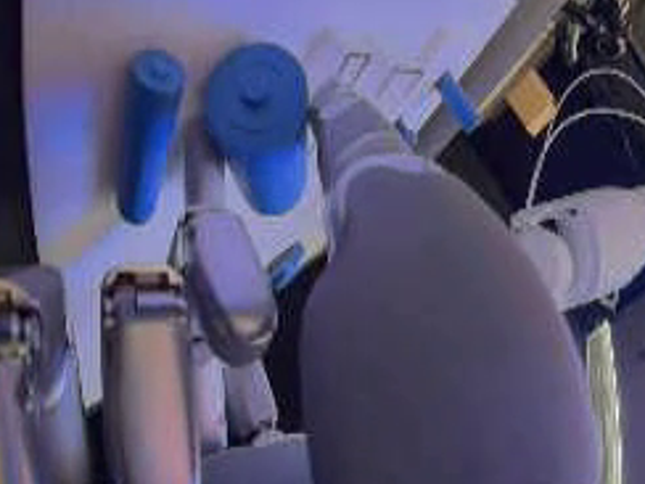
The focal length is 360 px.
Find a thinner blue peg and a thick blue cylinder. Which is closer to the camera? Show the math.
Thinner blue peg: pixel (146, 130), depth ≈ 8.9 cm
Thick blue cylinder: pixel (257, 120), depth ≈ 11.9 cm
Comparison: 8.9 < 11.9
Closer: thinner blue peg
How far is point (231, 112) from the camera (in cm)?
11.9
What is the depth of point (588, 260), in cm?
32.2
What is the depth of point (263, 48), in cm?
12.0
